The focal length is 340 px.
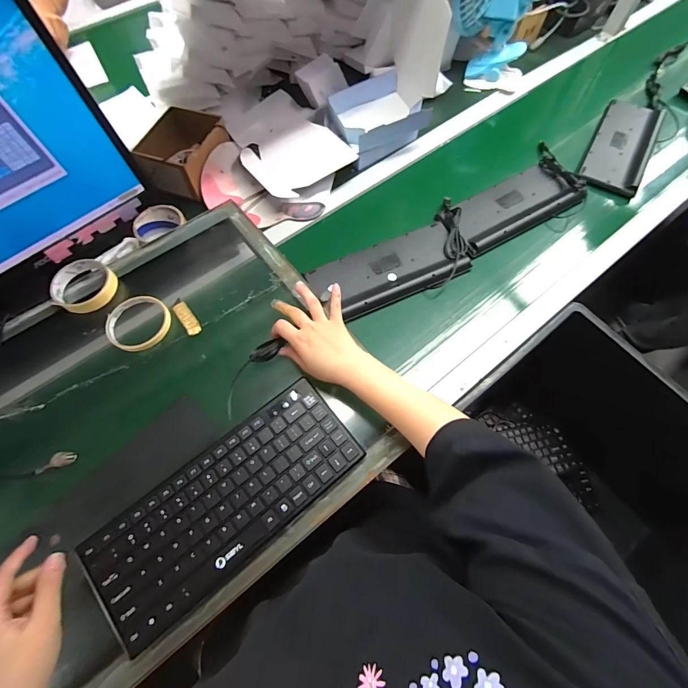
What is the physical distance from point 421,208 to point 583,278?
0.505 m

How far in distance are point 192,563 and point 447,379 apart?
42.0cm

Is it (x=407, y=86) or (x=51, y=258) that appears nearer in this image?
(x=51, y=258)

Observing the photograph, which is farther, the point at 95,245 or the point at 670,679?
the point at 95,245

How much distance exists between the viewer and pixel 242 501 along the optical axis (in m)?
0.383

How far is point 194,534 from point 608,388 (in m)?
0.868

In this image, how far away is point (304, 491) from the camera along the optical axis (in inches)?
15.35

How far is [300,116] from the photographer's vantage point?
2.698ft

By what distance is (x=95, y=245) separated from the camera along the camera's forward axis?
0.604 m

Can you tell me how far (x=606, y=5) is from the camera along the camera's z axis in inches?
36.51

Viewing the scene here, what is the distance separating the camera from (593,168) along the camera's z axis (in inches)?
28.96

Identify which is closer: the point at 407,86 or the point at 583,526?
the point at 583,526

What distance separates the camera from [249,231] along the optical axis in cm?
57.1

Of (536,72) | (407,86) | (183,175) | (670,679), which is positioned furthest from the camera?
(536,72)

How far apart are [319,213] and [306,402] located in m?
0.448

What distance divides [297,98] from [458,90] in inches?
15.59

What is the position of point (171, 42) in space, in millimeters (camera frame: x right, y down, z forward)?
(-383, -668, 760)

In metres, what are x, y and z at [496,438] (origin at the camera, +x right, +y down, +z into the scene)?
(0.146, 0.091, 0.329)

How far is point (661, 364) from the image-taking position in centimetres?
137.1

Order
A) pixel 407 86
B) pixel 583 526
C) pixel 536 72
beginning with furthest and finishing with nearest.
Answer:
pixel 536 72 → pixel 407 86 → pixel 583 526

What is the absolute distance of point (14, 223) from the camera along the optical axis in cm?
51.7

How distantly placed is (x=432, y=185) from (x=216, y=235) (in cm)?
64.7

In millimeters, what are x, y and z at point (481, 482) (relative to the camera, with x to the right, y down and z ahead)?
(128, 130, 320)
